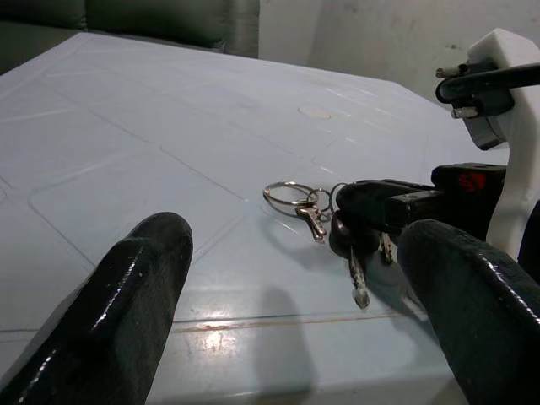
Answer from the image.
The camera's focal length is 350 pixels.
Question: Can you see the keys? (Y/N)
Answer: Y

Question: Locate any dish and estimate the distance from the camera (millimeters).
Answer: not in frame

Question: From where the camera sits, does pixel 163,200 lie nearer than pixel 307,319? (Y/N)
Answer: N

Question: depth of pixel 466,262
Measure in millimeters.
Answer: approximately 74 mm

